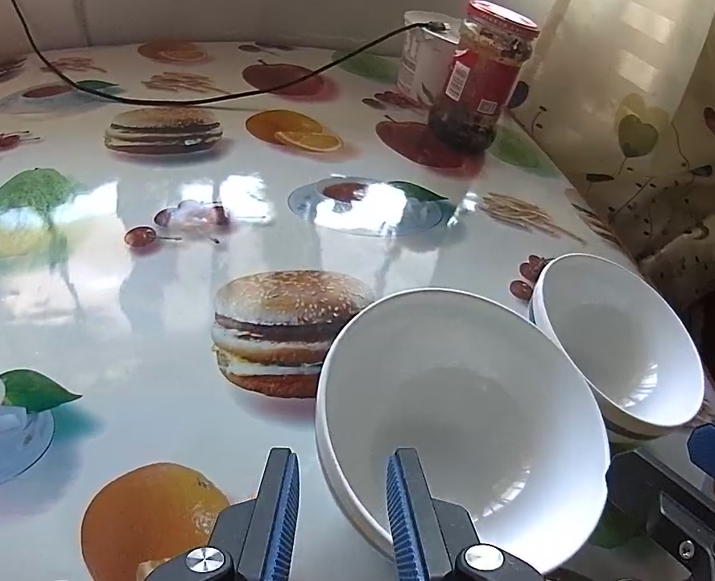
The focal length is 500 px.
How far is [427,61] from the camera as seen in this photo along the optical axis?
449 mm

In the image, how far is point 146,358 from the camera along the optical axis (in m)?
0.22

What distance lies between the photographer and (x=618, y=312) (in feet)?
0.86

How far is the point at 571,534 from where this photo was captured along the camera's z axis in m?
0.14

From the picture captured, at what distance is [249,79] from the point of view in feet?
1.48

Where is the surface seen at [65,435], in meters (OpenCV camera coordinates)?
(-0.128, 0.061, 0.183)

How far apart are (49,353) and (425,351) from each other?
17.8cm

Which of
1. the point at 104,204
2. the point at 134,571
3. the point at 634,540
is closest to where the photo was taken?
the point at 134,571

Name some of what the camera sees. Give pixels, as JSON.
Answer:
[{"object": "black cable", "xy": [212, 100]}]

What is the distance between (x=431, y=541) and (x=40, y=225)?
29.0 centimetres

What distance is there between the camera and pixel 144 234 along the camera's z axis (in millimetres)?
275

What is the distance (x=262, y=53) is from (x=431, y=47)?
0.19 metres

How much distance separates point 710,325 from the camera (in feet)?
2.55

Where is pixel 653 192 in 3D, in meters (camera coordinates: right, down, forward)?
(0.368, -0.129, 0.530)

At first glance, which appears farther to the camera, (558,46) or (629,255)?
(558,46)

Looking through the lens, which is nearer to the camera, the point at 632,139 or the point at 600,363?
the point at 600,363

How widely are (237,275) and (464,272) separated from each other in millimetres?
146

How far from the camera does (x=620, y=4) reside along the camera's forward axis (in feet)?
1.44
